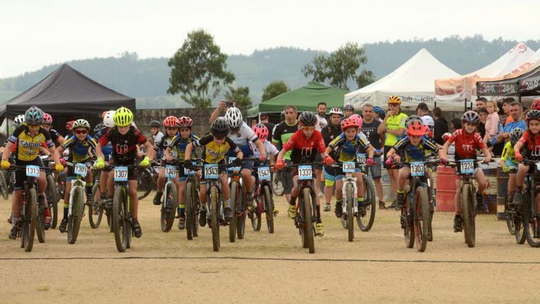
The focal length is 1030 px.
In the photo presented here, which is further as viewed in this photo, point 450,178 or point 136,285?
point 450,178

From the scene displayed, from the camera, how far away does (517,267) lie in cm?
1106

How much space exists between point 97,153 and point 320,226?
3.17m

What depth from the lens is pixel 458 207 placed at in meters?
13.7

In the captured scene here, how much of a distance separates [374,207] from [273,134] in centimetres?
372

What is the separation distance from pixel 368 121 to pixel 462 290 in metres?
12.5

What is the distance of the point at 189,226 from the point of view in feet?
48.2

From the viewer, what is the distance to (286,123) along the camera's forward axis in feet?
62.7

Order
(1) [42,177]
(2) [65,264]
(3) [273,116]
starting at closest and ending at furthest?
(2) [65,264]
(1) [42,177]
(3) [273,116]

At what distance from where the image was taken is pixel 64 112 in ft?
97.0

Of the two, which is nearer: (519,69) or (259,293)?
(259,293)

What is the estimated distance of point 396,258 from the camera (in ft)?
39.6

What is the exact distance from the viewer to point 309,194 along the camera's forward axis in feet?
42.6

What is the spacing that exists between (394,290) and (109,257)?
14.7 ft

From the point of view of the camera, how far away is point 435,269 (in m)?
11.0

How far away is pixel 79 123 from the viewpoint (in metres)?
16.9

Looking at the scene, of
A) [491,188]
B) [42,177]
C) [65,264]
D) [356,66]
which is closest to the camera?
[65,264]

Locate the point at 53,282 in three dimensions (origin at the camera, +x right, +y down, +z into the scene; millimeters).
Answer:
(-2189, 1316, 10414)

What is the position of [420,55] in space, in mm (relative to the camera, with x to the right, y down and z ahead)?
(4674, -3001, 32062)

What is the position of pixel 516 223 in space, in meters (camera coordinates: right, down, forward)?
(3.26, 0.95, 13.61)

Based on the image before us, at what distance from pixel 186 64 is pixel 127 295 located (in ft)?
178

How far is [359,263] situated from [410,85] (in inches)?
737

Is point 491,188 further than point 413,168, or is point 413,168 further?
point 491,188
